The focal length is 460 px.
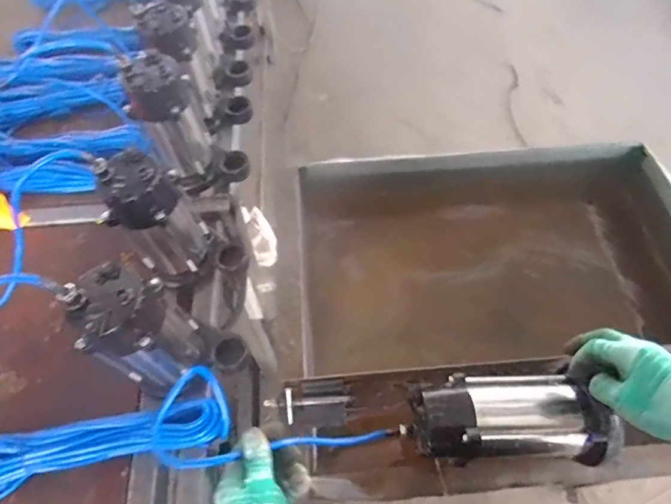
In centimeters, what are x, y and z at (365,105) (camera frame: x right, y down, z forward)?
(13.9, -67.3, 209.8)

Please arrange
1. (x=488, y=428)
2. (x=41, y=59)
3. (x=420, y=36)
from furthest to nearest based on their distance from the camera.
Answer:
(x=420, y=36)
(x=41, y=59)
(x=488, y=428)

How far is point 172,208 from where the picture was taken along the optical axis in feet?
2.100

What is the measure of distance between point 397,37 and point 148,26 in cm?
153.7

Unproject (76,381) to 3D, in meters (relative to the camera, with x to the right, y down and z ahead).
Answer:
(-0.415, 0.207, 0.732)

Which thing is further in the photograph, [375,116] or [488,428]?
[375,116]

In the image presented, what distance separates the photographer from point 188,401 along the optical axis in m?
0.612

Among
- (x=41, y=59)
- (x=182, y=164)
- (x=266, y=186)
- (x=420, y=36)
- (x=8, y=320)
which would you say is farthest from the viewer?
(x=420, y=36)

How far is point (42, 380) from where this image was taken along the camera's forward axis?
0.706 m

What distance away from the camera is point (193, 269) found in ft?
2.363

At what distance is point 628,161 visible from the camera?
3.010 feet

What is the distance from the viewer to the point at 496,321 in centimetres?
97.3

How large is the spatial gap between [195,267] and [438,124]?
1.655 metres

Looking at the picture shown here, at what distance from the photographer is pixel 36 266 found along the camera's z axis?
0.786m

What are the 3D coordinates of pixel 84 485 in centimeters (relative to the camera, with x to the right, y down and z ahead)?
(-34.6, 32.1, 63.0)

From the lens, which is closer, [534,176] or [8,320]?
[8,320]

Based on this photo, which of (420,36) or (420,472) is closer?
(420,472)

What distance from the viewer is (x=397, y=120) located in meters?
2.116

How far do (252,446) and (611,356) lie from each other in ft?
1.284

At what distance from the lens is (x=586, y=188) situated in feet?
3.210

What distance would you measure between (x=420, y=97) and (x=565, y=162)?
4.050ft

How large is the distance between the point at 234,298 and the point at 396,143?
4.749 feet

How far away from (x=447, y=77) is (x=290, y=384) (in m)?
1.820
